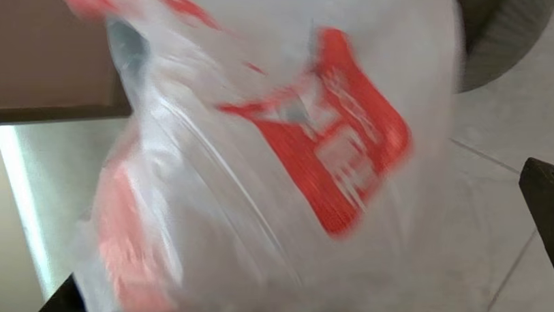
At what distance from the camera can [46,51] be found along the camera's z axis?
25.23 inches

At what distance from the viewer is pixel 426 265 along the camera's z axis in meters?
0.429

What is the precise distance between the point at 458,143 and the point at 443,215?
0.073 m

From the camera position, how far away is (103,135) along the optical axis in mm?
772

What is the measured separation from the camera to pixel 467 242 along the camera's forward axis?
39.4cm

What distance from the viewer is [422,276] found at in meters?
0.431

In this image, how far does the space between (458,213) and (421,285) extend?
91 millimetres

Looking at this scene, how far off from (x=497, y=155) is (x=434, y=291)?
154 mm

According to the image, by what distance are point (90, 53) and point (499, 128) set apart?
579 mm

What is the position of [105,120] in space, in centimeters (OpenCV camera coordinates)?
(-28.1, -5.7, 75.9)

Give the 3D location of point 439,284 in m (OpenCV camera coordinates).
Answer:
(0.166, 0.130, 0.418)

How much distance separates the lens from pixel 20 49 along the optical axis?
619mm

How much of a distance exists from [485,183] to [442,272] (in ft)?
0.336

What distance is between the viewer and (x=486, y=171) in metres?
0.374

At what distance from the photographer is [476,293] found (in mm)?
394

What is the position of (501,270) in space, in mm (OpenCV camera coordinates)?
(209, 105, 375)

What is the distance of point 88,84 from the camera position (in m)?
0.706
